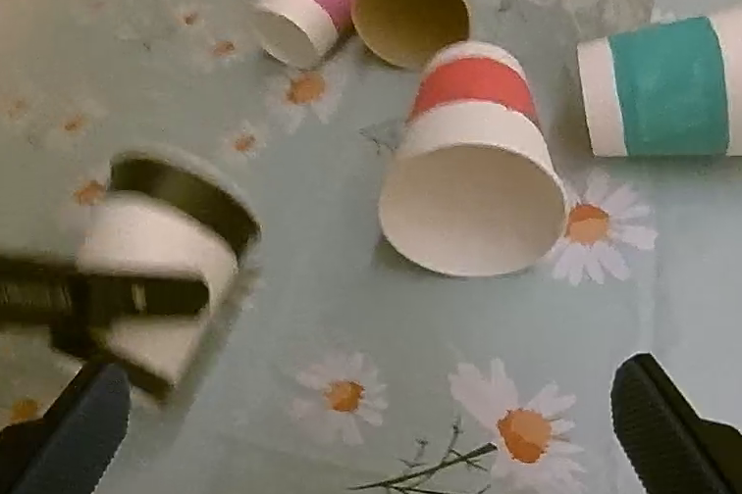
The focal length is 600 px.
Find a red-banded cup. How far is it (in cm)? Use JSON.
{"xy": [473, 199], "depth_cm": 22.7}
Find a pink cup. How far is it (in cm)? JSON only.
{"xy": [304, 14], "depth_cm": 35.0}
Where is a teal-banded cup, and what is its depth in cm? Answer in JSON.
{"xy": [703, 84], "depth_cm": 21.7}
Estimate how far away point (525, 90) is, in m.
0.26
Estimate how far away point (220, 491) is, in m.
0.22
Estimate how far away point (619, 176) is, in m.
0.27
